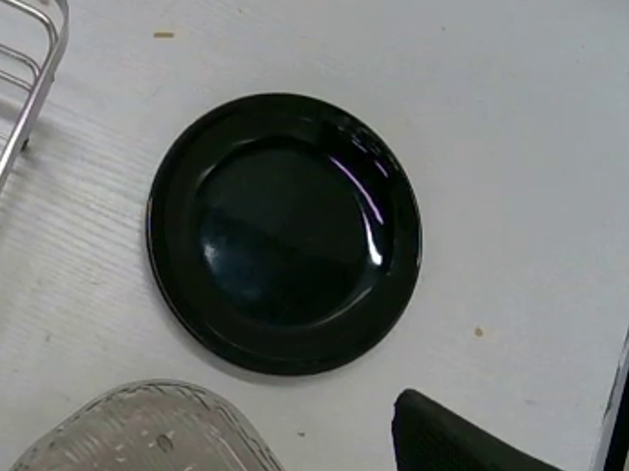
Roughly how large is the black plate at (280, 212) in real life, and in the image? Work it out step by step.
True size ≈ 14.9 cm
Edges: (283, 95), (283, 374)
Size in pixels = 374 - 95 = 279 px
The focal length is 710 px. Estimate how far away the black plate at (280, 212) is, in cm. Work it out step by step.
Distance from the camera = focal length * true size / size in pixels = 710 * 14.9 / 279 = 37.9 cm
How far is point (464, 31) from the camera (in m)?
0.425
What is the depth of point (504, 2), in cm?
43.3
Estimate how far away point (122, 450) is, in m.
0.362
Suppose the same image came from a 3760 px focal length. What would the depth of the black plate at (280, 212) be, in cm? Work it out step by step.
Distance from the camera = focal length * true size / size in pixels = 3760 * 14.9 / 279 = 200.8 cm
